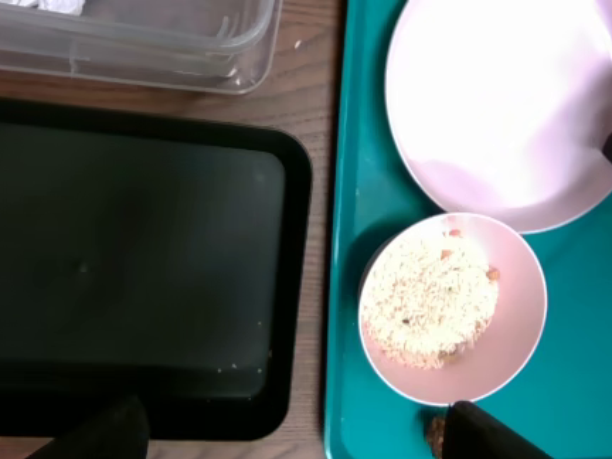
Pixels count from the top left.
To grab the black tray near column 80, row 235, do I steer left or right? Left
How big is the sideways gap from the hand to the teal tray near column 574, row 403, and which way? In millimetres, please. 215 mm to the right
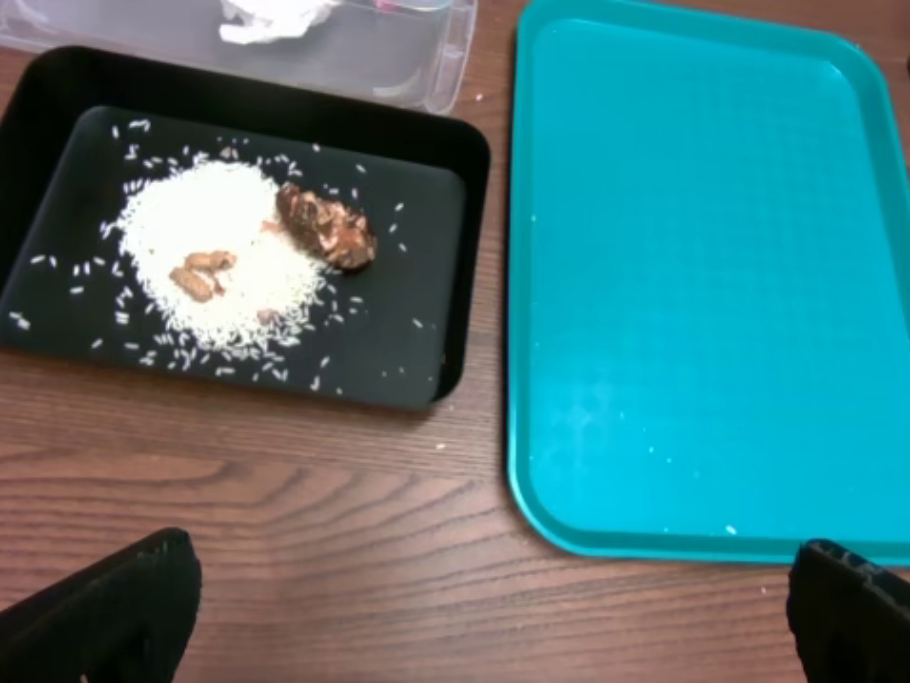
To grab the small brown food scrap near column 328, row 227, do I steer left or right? Left
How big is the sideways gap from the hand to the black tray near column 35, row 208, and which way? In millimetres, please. 268 mm to the left
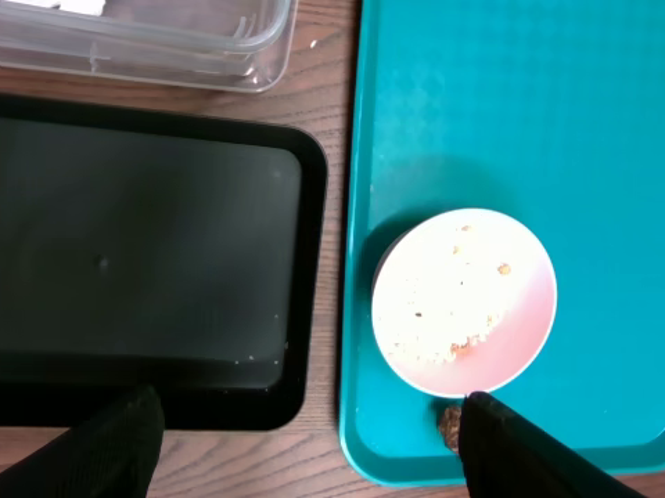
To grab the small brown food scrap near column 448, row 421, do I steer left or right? Right
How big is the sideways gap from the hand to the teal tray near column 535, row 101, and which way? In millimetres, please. 156 mm to the right
